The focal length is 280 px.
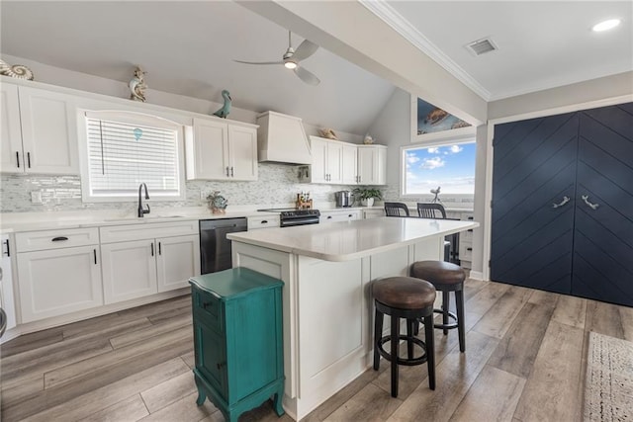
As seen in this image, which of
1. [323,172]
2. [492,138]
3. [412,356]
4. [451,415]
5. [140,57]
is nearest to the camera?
[451,415]

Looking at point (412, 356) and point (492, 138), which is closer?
point (412, 356)

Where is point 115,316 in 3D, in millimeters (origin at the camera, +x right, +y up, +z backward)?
(-2030, -1067, -2773)

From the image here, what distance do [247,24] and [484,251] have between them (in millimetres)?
4198

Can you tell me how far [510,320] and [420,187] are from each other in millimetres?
3369

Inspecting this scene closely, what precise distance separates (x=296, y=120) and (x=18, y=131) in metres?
3.30

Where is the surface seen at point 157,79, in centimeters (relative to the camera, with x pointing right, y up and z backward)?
(-197, 163, -341)

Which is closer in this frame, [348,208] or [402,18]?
[402,18]

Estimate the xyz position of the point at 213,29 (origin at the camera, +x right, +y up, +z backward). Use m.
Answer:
(-1.17, 2.05, -3.11)

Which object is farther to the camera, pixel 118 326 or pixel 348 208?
pixel 348 208

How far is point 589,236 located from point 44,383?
5076 mm

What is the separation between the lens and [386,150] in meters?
6.04

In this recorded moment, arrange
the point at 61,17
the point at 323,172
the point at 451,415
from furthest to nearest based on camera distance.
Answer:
the point at 323,172 → the point at 61,17 → the point at 451,415

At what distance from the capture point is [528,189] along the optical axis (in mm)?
3434

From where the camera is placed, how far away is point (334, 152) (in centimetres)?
550

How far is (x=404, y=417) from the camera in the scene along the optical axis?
150cm

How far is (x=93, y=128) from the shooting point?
3086 mm

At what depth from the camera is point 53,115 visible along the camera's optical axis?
264 cm

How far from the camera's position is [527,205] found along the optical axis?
346 cm

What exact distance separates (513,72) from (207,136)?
12.2 ft

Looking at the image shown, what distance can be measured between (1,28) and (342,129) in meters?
4.94

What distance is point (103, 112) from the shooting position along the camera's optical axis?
3.01 meters

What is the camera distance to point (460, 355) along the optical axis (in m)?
2.08
